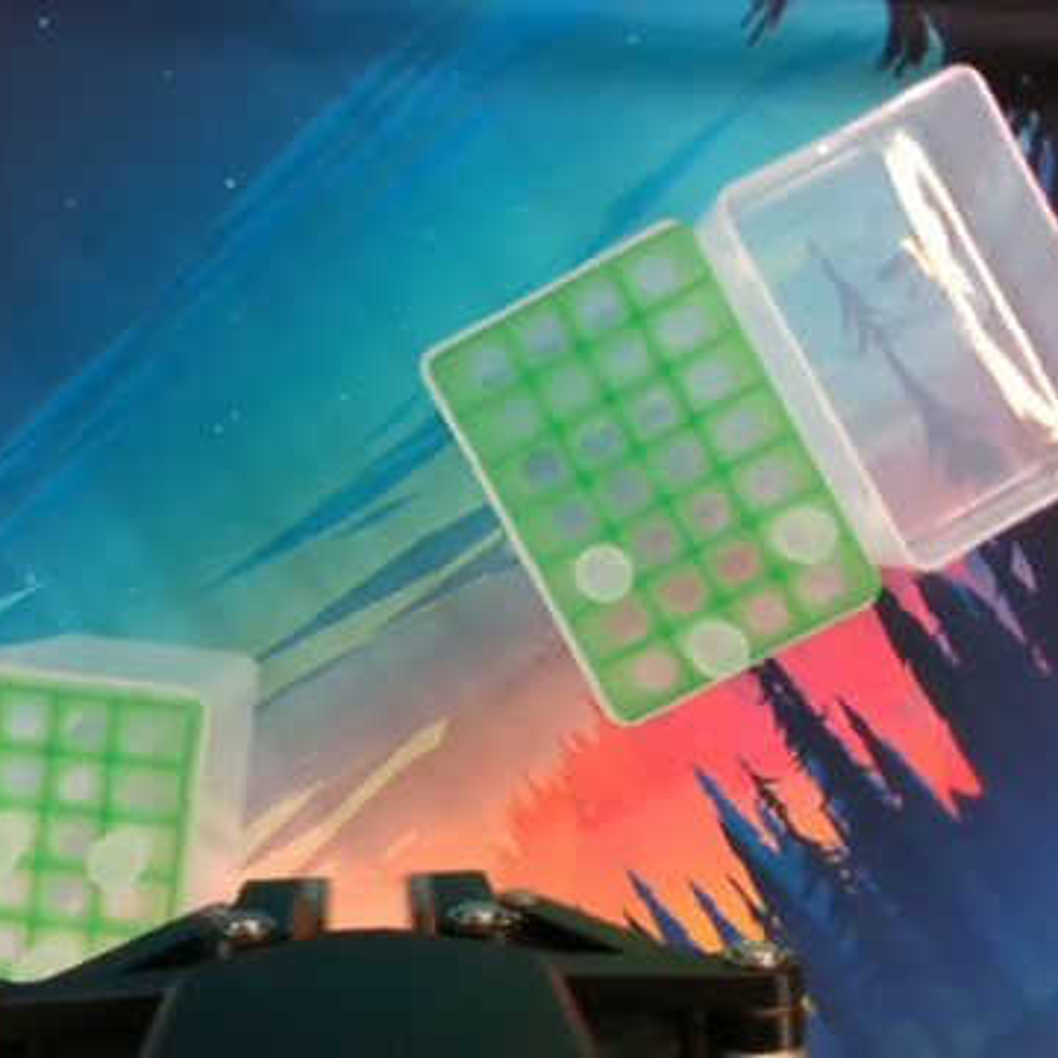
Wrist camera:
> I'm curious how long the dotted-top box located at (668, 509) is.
121 mm
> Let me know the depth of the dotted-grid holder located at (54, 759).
395 mm
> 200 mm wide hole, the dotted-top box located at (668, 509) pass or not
Yep
